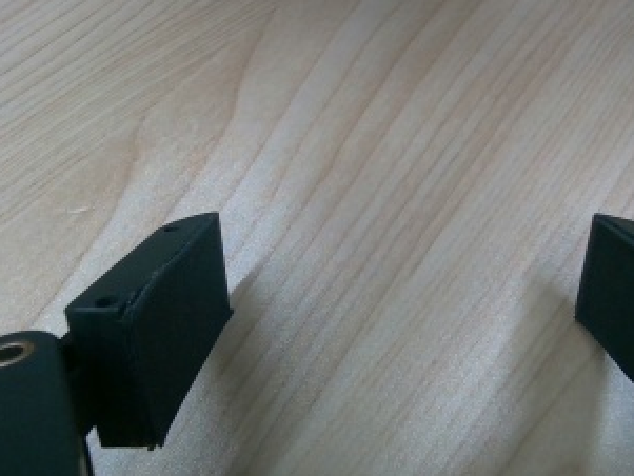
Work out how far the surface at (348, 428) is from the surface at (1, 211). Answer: 10.0 centimetres
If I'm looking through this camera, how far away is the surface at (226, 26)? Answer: 14.4 centimetres
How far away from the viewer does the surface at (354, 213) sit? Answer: 11.2 centimetres
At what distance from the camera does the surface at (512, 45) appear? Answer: 13.1 centimetres
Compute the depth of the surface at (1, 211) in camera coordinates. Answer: 12.2 centimetres
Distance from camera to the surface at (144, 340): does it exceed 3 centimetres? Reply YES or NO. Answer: YES
